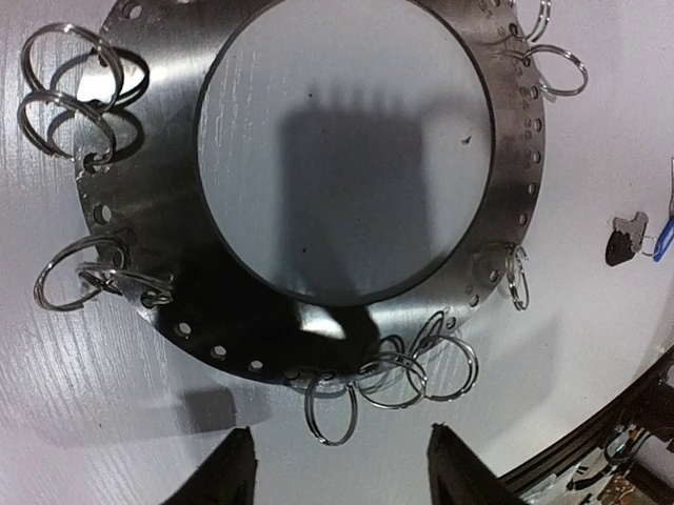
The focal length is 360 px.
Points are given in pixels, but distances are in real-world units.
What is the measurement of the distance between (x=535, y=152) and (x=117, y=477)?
178 mm

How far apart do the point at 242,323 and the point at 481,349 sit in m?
0.093

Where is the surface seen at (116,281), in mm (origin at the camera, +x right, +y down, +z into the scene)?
(-49, 6, 72)

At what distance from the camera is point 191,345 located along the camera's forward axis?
8.4cm

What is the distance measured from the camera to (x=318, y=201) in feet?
0.281

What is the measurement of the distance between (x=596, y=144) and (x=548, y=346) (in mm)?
98

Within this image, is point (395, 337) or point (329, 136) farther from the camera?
point (395, 337)

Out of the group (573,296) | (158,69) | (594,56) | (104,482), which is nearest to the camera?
(158,69)

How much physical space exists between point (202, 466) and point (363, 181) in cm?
7.9

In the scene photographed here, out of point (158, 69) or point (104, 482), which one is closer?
point (158, 69)

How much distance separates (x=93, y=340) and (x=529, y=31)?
0.159 meters

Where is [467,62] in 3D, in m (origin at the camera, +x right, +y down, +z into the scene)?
(0.039, -0.055, 0.088)

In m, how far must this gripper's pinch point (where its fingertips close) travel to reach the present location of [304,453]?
0.027

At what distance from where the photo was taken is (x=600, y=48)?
0.110 meters

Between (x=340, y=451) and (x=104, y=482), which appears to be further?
(x=340, y=451)

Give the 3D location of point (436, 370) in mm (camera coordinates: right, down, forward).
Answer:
(38, 42, 122)

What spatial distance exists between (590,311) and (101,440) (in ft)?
0.745

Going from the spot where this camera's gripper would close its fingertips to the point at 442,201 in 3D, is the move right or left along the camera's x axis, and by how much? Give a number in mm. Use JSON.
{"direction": "right", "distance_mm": 29}

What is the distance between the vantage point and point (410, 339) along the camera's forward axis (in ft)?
0.363

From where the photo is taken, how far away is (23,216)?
59 mm

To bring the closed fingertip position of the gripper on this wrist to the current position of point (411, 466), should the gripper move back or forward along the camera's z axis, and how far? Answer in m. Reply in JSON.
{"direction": "forward", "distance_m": 0.047}

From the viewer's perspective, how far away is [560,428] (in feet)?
0.686

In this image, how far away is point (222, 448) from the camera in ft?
0.254

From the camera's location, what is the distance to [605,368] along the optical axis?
210 millimetres

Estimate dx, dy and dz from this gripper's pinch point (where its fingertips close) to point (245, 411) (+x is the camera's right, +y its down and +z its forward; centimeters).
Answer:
(-2.7, -0.8, 0.4)

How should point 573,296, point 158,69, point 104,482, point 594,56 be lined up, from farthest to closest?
point 573,296, point 594,56, point 104,482, point 158,69

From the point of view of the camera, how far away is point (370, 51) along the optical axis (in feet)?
0.256
